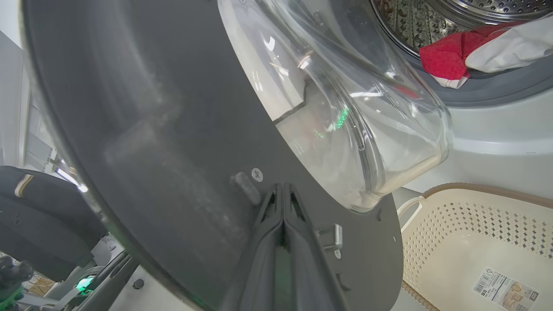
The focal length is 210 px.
Depth comparison between the spot at pixel column 443, row 259 and the spot at pixel column 434, row 73: which is farther?
Answer: the spot at pixel column 443, row 259
If you measured straight from the spot at pixel column 426, row 257 to the spot at pixel column 443, row 259 with a ruler, what would you get?
Answer: 32 mm
What distance separates the spot at pixel column 504, row 195 from the camera?
Answer: 340 mm
Roughly how far is the spot at pixel column 504, row 195 from the spot at pixel column 434, row 73 in the actual scene?
Answer: 238 mm
Let me know the depth of the spot at pixel column 439, row 282.
Answer: 417 mm
Find the distance between the spot at pixel column 426, row 257 and the camera.
Answer: 451 mm
